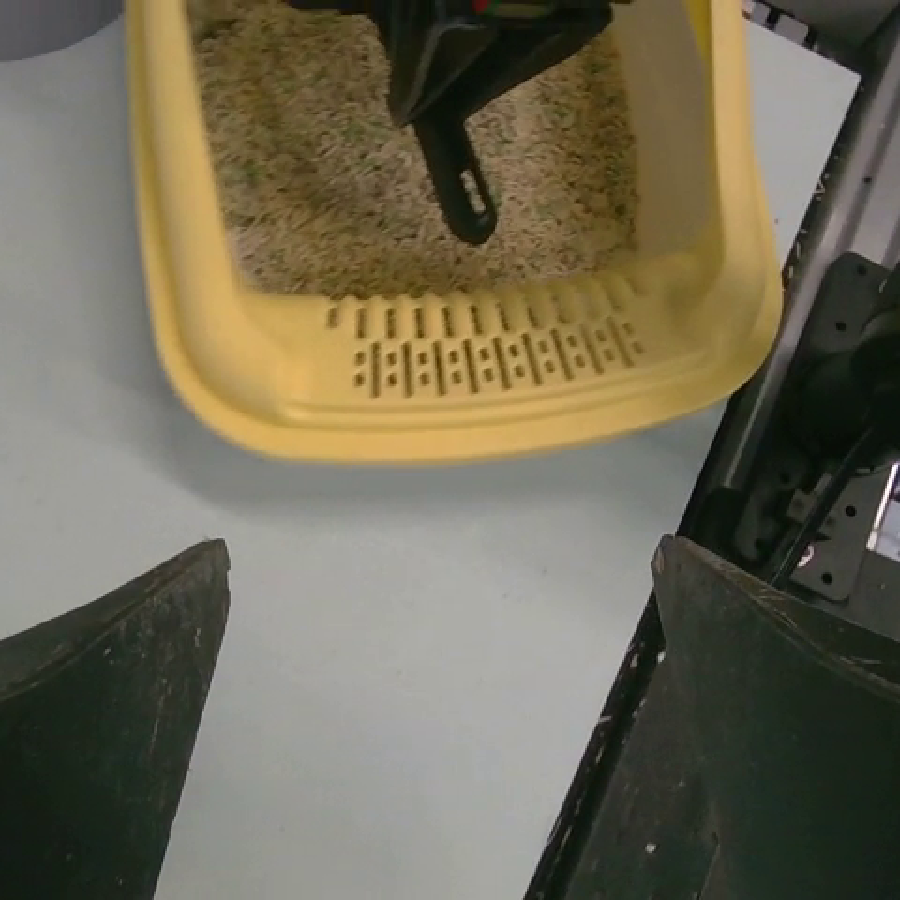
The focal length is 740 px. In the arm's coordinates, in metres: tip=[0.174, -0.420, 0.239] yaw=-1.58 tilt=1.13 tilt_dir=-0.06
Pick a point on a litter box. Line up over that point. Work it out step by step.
Litter box: at (531, 366)
Where the gripper would land: (401, 602)
Gap right in the image ≈ 0.049 m
Gap up in the image ≈ 0.090 m
Image right, in the arm's axes = (cos(yaw), sin(yaw)) = (cos(-1.58), sin(-1.58)) = (-0.009, -1.000)
Image up, in the arm's axes = (-sin(yaw), cos(yaw)) = (1.000, -0.009)
Move = gap right × image right + gap up × image up = 0.049 × (-0.009, -1.000) + 0.090 × (1.000, -0.009) = (0.090, -0.050) m
New position = tip + move = (0.174, -0.420) + (0.090, -0.050) = (0.264, -0.470) m
Length of the move = √(0.090² + (-0.050)²) = 0.103 m
Lined up to begin with (within 0.02 m)? 0.103 ≥ 0.02, so no
